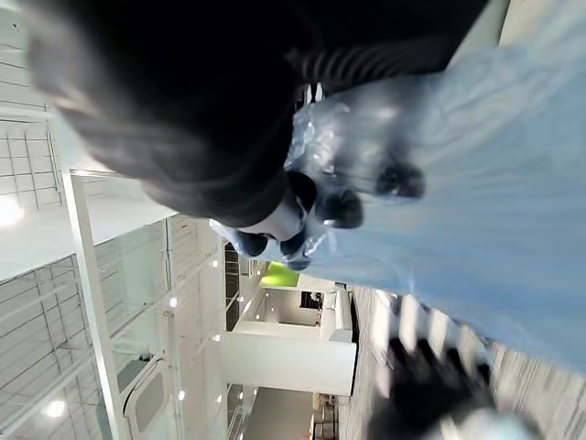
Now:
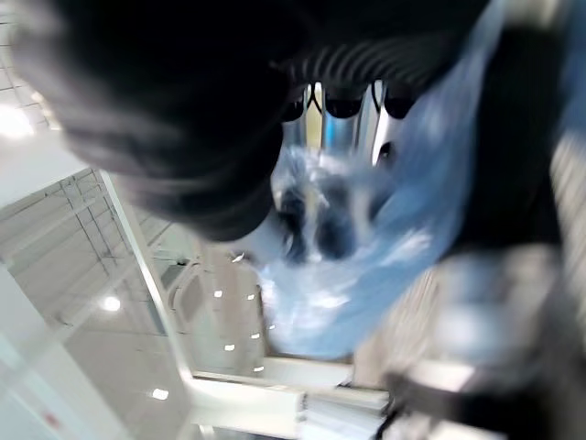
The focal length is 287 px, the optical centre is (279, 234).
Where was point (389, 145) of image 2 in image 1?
moved
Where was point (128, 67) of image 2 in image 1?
on the gripper
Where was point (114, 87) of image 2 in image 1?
on the gripper
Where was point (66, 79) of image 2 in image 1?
on the gripper
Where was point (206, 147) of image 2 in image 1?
on the gripper
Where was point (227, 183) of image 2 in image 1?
on the gripper
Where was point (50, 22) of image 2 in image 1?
on the gripper
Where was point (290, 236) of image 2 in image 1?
on the gripper
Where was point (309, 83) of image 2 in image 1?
on the gripper
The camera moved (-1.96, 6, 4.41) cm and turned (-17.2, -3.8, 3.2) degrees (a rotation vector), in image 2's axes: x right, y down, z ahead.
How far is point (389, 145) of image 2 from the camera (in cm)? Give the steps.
In image 1: it moved, so can't triangulate
Estimated depth ≈ 11.8 cm
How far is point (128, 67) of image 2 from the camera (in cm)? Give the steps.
In image 1: it moves with the camera, so can't triangulate
Estimated depth ≈ 4.1 cm
